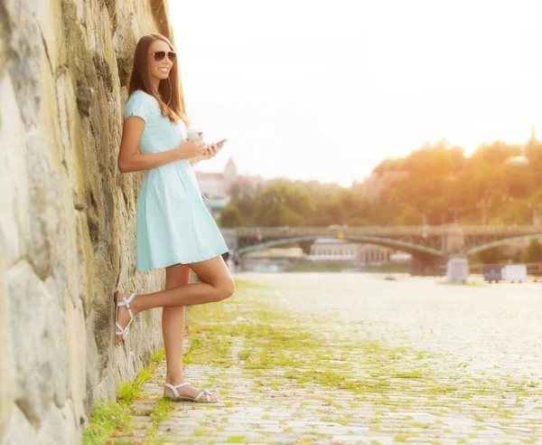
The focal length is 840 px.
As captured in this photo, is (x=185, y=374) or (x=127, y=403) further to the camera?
(x=185, y=374)

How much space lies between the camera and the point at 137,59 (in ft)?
13.3

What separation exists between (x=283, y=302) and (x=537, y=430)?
12.2 m

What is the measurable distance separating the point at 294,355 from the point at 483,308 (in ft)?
29.0

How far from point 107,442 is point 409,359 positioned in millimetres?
3492

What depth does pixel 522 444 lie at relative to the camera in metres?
3.23

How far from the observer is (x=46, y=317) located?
2496 millimetres

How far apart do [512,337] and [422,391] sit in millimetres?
4127

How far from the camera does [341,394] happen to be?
443 cm

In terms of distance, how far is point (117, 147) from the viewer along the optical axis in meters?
4.27

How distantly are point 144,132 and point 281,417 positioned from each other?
56.9 inches

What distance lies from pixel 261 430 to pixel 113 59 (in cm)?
192

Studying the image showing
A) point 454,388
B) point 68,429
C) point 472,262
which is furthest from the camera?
point 472,262

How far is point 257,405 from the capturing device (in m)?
4.05

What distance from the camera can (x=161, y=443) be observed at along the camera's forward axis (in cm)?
311

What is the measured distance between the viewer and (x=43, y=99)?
2559 mm

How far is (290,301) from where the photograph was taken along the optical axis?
53.3 ft

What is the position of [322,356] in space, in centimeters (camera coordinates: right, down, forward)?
(39, 100, 626)

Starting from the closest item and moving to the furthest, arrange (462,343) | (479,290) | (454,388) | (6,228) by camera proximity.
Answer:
(6,228) < (454,388) < (462,343) < (479,290)

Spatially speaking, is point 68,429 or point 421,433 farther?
point 421,433

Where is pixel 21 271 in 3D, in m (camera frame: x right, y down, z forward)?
(-0.68, 0.13, 2.30)

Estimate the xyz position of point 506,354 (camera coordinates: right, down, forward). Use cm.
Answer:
(188, 105, 673)

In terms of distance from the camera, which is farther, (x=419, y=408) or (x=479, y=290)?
(x=479, y=290)
